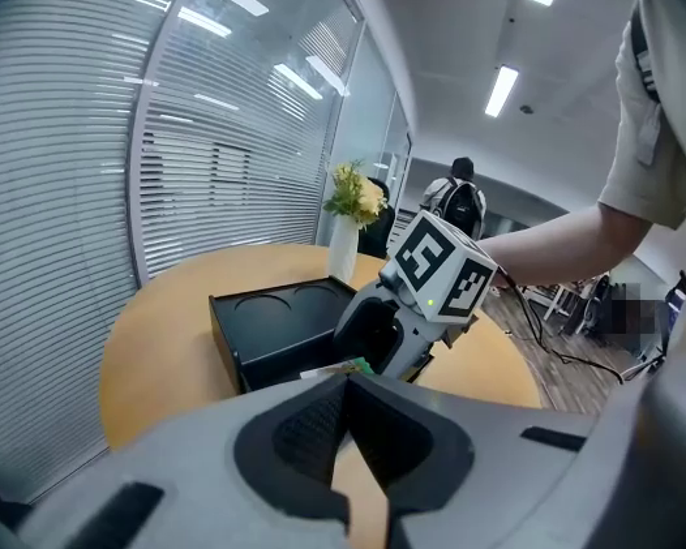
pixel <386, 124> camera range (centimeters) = 178
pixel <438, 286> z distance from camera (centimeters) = 14
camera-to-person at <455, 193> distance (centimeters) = 112
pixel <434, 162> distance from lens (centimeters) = 323
